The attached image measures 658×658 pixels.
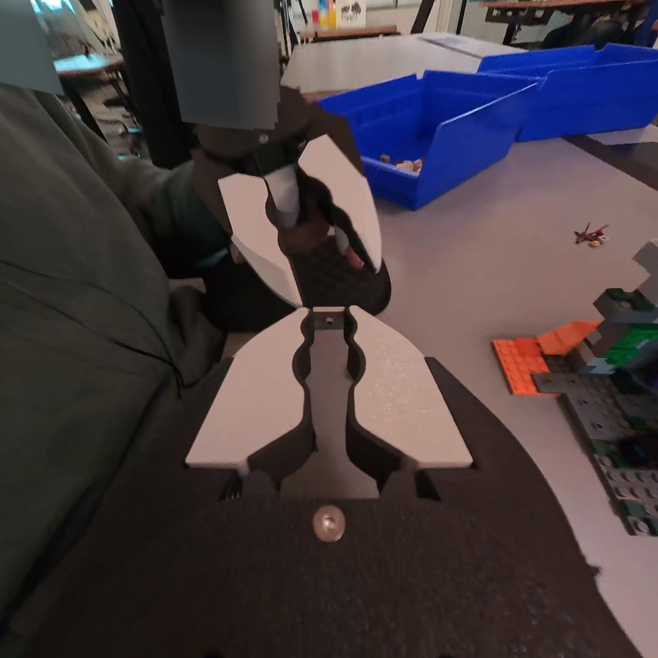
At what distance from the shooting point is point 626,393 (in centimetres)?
19.2

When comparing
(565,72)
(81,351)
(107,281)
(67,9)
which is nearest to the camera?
(81,351)

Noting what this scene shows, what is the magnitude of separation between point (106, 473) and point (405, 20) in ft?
24.217

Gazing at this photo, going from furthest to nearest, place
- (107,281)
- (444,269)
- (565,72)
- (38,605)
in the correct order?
(565,72) → (444,269) → (107,281) → (38,605)

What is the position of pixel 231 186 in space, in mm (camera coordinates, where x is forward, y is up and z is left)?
(164, 84, 58)

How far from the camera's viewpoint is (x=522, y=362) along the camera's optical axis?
0.703 feet

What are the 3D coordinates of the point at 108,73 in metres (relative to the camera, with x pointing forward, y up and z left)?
(2.467, 2.283, 1.970)

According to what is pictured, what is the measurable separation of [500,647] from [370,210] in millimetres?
159

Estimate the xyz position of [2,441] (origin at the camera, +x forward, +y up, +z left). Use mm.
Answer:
(125, -51, 148)

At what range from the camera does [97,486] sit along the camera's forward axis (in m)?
0.143

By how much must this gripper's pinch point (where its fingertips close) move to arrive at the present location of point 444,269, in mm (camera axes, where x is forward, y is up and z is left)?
(154, 55, -124)

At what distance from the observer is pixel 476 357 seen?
22.4cm

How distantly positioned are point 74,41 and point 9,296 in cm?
551.9

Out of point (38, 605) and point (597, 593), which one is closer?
point (597, 593)

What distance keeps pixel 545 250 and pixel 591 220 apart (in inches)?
3.95

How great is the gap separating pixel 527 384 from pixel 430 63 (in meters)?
1.068

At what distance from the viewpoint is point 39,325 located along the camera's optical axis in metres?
0.154

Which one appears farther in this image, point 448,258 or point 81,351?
point 448,258

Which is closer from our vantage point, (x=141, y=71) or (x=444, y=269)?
(x=444, y=269)

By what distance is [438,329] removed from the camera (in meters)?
0.245

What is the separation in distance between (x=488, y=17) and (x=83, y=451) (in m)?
4.228

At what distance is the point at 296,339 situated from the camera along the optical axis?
0.103 metres

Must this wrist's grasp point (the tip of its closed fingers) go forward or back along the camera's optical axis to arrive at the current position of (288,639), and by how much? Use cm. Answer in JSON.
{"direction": "back", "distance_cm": 10.6}

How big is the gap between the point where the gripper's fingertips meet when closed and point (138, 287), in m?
0.169

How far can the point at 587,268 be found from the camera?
11.27 inches

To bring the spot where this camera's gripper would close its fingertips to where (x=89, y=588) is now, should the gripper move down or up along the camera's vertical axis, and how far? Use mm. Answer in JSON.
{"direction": "down", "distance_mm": 51}

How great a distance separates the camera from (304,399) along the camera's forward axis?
0.260 ft
